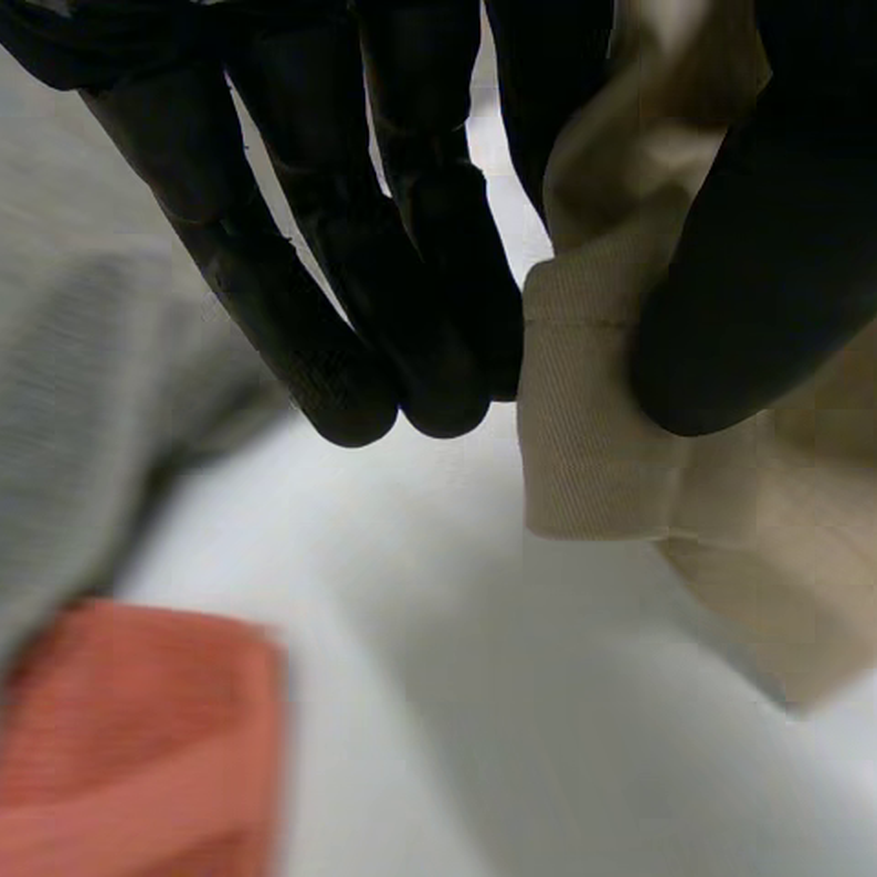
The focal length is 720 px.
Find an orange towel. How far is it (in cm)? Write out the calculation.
Pixel: (134, 768)
Edge pixels: (0, 737), (278, 748)
Size in pixels = sqrt((278 - 0)^2 + (748 - 737)^2) = 278 px
True size ≈ 9.3 cm
Depth = focal length * true size / size in pixels = 720 * 9.3 / 278 = 24.1 cm
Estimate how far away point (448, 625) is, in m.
0.260
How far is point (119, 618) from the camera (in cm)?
26.1
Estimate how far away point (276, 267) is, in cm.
12.0
